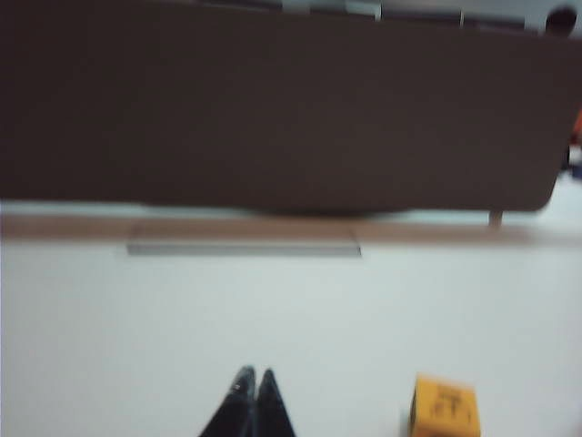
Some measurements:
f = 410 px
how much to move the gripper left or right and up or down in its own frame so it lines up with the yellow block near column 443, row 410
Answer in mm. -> right 127 mm, down 224 mm
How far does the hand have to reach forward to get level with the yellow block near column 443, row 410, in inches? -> 6.3 in
